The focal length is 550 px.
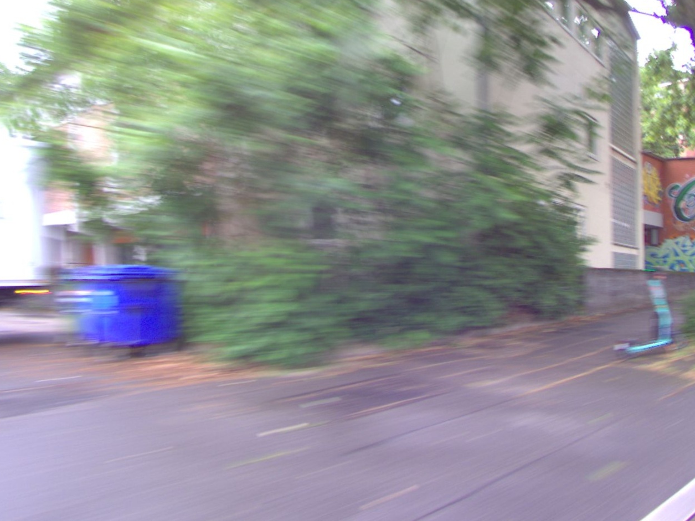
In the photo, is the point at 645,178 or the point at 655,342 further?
the point at 645,178

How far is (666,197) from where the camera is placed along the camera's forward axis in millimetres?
23881

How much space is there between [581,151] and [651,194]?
9454 mm

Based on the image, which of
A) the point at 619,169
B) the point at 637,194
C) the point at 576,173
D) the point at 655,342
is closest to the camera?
the point at 655,342

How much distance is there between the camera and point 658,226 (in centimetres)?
2406

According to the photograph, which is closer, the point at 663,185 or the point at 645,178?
the point at 645,178

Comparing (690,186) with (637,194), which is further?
(690,186)

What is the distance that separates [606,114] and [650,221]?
7.50 m

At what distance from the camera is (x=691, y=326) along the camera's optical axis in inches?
352

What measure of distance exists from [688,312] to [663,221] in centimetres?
1709

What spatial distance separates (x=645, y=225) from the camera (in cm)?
2092

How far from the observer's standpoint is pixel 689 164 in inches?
914

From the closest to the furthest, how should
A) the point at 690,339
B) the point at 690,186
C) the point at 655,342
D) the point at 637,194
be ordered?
the point at 655,342, the point at 690,339, the point at 637,194, the point at 690,186

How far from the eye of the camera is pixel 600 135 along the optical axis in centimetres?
1717

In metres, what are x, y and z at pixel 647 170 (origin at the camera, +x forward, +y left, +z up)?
(22.31, -12.89, 3.54)

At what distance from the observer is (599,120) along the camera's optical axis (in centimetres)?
1721

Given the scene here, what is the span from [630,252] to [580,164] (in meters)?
5.98

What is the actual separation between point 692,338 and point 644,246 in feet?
58.3

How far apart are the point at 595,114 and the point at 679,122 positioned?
11.0 meters

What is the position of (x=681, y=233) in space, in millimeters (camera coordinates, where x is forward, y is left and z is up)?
(23475, -14985, 1116)

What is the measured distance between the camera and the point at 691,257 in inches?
912

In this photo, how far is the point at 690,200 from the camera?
23.2 meters

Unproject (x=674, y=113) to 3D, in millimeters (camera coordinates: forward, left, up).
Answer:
(24261, -15259, 6307)
